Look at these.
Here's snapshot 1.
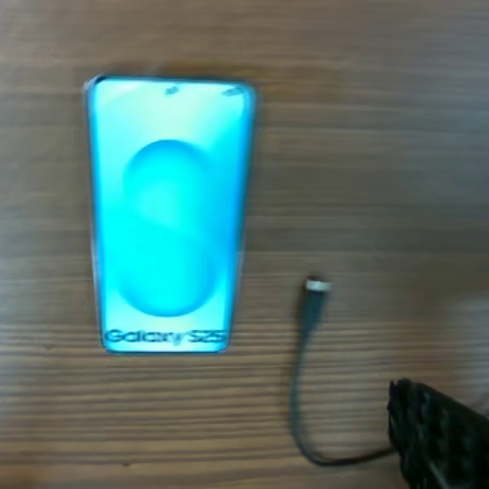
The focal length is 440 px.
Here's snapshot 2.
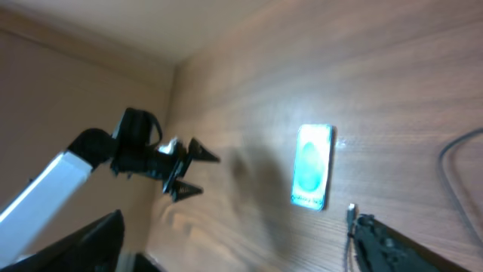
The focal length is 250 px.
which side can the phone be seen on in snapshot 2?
Right.

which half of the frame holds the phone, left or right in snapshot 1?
Left.

